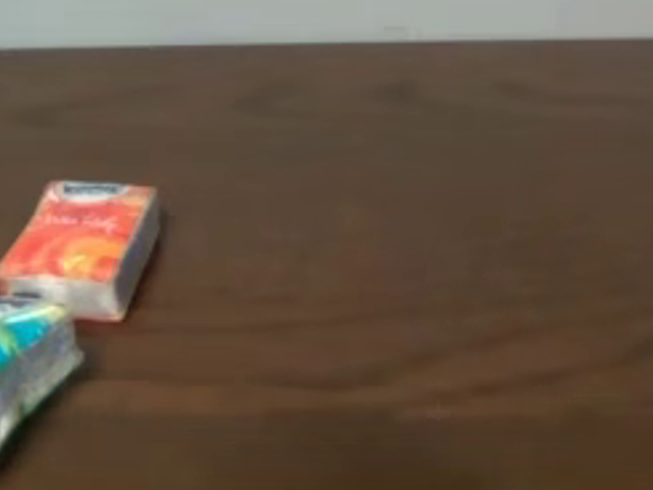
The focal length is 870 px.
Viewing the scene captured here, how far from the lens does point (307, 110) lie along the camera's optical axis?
529 millimetres

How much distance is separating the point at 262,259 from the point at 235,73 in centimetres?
20.7

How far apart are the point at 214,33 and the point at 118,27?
0.07 meters

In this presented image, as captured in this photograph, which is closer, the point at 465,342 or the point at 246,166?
the point at 465,342

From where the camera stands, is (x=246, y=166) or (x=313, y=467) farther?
(x=246, y=166)

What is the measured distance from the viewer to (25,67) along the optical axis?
0.57m

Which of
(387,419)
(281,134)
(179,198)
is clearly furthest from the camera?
(281,134)

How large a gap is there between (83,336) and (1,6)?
32.3 centimetres

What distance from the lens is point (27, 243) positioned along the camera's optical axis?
36.1 centimetres

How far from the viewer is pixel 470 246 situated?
1.383 feet

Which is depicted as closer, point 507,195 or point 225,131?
point 507,195

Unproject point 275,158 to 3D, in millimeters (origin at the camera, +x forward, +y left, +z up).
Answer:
(479, 29, 49)

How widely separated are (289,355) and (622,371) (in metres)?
0.13

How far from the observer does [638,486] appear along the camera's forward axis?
12.35 inches

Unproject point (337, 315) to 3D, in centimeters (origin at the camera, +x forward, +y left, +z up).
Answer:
(37.6, -0.3, -3.0)

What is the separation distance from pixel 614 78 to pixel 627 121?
57mm

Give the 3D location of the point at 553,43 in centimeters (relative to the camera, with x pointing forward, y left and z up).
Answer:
(62.5, -15.8, 14.4)

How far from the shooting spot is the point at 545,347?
36.7cm

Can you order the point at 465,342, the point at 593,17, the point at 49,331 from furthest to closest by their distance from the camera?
the point at 593,17, the point at 465,342, the point at 49,331

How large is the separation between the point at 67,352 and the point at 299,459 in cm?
9.3

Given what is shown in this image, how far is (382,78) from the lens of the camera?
0.57 meters

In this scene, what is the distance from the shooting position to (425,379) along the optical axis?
13.72 inches

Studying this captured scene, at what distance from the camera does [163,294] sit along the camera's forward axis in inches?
15.05
